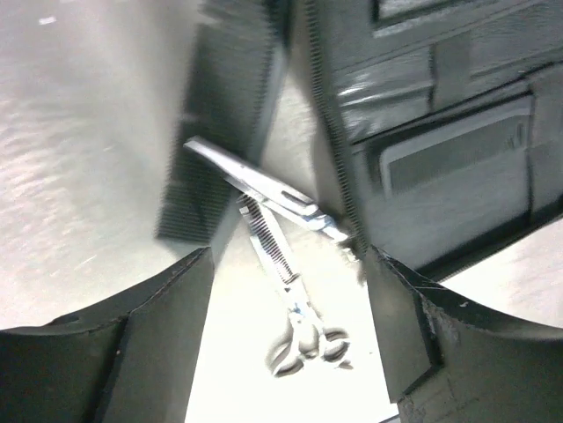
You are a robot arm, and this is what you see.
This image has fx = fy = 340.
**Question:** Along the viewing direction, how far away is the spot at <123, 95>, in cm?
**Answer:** About 12.4 centimetres from the camera.

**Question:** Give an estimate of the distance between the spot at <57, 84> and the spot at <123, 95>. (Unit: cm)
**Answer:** Just about 2.1 centimetres.

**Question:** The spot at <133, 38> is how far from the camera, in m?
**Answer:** Approximately 0.116 metres.

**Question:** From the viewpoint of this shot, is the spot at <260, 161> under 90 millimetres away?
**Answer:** nope

